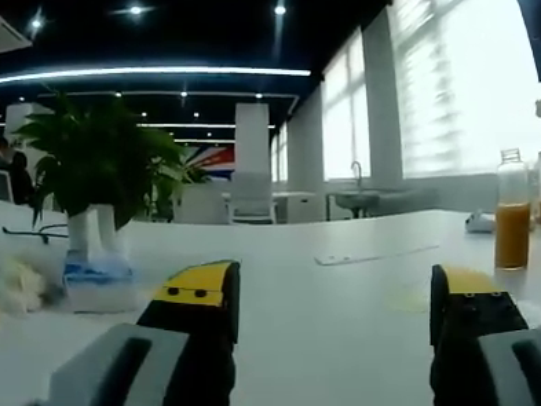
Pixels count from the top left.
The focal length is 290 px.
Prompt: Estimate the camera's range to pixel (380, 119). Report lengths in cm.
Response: 271.6 cm.

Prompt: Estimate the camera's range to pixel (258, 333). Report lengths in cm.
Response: 33.3 cm.

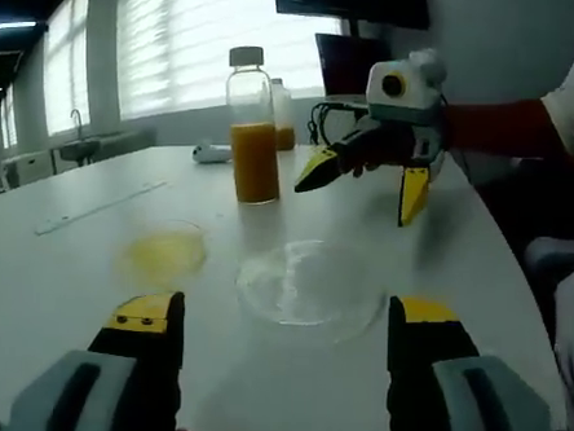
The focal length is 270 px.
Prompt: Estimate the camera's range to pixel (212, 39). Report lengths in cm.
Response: 130.5 cm.

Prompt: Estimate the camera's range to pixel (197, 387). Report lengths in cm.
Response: 13.1 cm.

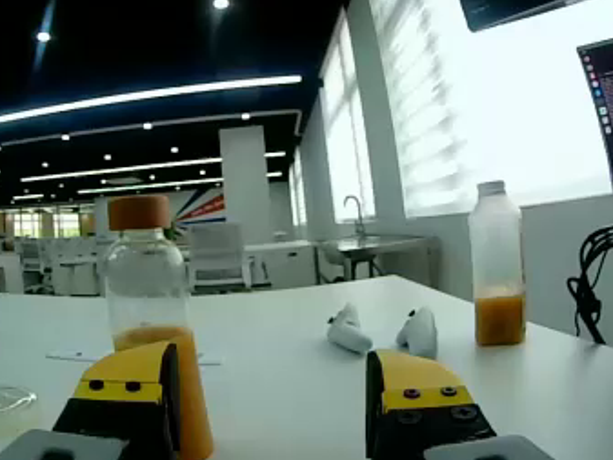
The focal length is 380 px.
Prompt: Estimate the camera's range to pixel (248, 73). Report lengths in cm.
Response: 426.3 cm.

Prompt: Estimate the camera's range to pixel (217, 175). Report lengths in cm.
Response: 499.9 cm.

